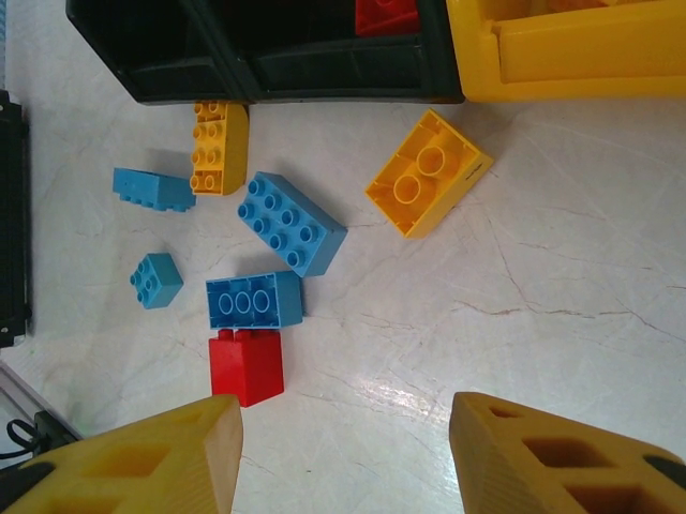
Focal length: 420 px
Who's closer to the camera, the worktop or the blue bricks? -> The worktop.
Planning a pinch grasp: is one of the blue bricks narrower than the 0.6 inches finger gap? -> Nope.
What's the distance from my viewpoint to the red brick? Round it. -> 10 inches.
